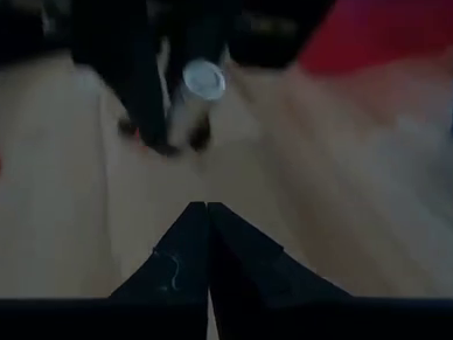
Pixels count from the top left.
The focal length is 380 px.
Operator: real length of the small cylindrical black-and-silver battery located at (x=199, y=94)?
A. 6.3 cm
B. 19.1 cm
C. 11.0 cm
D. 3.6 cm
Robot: D. 3.6 cm
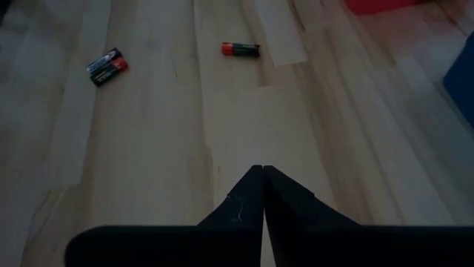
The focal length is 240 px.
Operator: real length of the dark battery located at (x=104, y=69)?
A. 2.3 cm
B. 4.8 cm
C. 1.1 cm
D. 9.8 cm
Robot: B. 4.8 cm
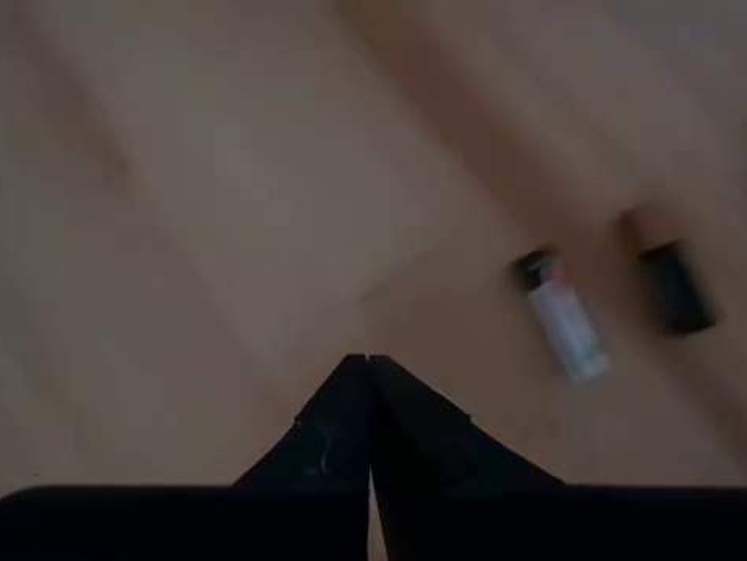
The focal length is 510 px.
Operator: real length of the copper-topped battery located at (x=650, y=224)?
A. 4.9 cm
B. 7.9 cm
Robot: A. 4.9 cm
